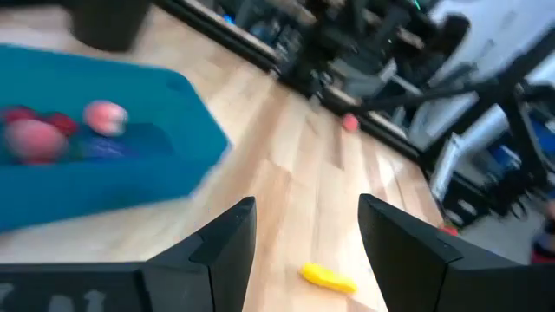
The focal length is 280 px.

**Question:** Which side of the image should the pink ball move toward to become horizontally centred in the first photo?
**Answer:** Right.

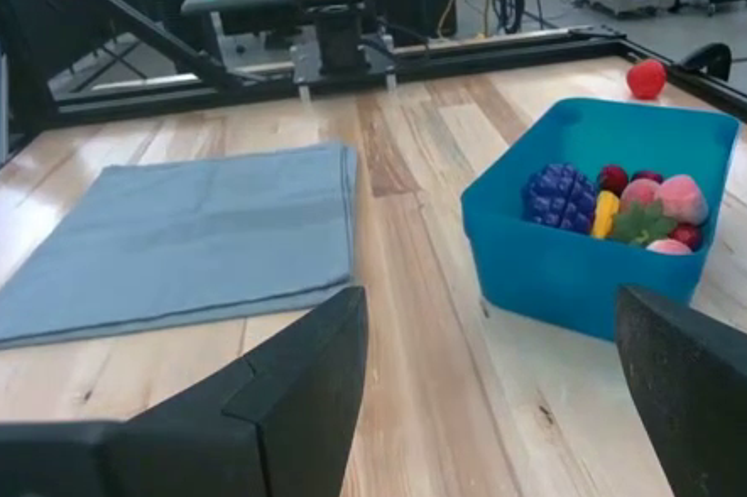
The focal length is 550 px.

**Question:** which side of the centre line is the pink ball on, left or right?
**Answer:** Right.

